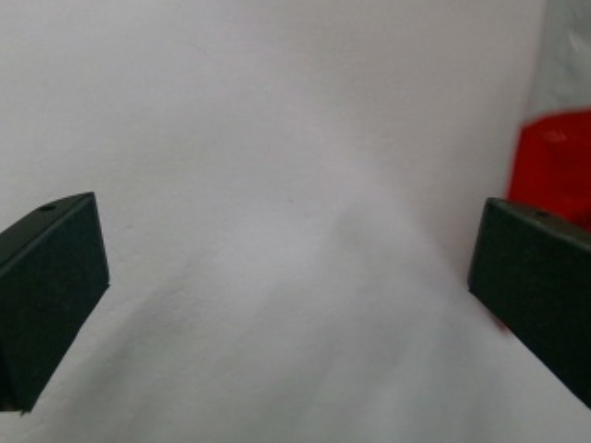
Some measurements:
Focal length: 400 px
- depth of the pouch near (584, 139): 0.17 m.
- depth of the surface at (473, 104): 0.19 m.
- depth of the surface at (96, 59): 0.17 m.
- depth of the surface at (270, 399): 0.11 m.
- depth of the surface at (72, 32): 0.17 m.
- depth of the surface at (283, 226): 0.14 m.
